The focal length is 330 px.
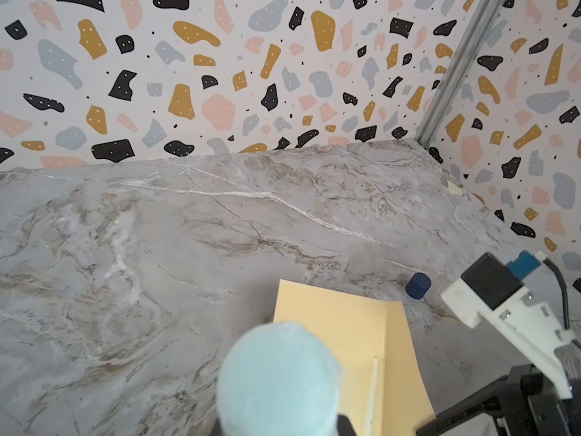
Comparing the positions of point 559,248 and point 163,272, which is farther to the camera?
point 559,248

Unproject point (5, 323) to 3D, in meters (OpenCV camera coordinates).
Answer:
(-0.279, 0.097, 0.316)

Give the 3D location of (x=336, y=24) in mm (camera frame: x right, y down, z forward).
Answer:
(74, -290, 571)

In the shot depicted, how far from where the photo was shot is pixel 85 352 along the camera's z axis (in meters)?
0.312

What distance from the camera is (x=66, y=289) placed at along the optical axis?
35.4 centimetres

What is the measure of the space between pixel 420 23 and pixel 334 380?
712 millimetres

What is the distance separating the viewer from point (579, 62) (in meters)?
0.568

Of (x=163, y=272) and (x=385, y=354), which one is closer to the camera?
(x=385, y=354)

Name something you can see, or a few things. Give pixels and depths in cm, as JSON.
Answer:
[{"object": "small dark blue cap", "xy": [417, 285], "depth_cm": 43.8}, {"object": "envelope", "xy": [359, 342], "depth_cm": 31.1}, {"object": "upright white glue stick", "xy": [279, 399], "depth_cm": 5.7}]

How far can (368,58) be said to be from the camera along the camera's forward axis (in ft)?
2.091

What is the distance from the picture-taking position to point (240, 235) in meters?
0.463

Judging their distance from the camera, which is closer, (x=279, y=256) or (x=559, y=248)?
(x=279, y=256)

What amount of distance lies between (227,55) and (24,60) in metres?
0.256

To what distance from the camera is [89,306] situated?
345mm

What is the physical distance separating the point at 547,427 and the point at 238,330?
273mm

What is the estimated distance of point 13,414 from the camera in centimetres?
26.5

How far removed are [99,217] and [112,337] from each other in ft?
0.559

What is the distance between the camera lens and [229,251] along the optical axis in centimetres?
43.8
